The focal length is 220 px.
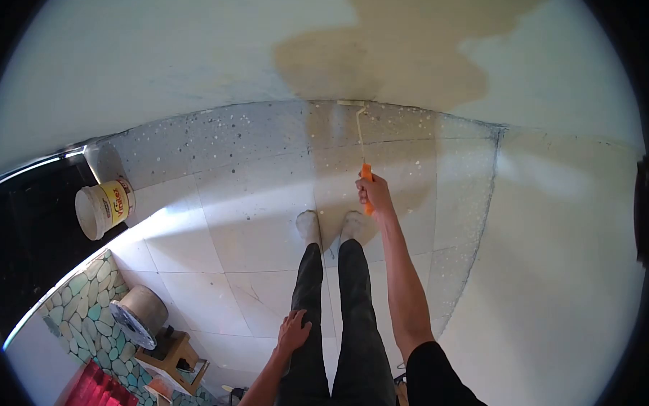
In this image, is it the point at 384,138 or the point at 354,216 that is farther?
the point at 354,216

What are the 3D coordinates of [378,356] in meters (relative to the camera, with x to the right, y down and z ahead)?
(0.155, 0.412, 0.482)

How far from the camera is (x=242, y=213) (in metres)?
1.050

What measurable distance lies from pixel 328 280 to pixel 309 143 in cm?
61.1

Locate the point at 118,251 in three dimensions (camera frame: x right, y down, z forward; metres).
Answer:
(-1.602, 0.363, 1.127)

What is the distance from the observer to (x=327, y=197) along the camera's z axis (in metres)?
1.023

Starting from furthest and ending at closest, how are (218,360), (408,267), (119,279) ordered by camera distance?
(218,360) > (119,279) > (408,267)

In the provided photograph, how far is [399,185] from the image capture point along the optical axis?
1.007m

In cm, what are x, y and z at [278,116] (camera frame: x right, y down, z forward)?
(-19.8, -38.4, 91.2)

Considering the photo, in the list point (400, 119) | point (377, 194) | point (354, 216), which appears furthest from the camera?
point (354, 216)

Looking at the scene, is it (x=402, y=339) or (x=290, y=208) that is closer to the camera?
(x=402, y=339)

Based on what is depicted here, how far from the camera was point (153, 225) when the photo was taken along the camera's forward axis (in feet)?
3.605

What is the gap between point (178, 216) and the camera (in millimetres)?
1077

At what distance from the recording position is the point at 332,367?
51.7 centimetres

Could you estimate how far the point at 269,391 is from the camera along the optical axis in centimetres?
33.3

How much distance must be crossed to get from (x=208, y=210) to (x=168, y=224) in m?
0.344

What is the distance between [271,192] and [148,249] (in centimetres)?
102.0

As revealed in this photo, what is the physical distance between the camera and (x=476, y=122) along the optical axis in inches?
35.38

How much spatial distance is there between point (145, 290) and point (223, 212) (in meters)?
1.079

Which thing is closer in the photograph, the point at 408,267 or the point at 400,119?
the point at 408,267

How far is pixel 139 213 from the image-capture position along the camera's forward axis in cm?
106.3

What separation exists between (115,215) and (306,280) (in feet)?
3.829

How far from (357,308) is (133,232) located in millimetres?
1511
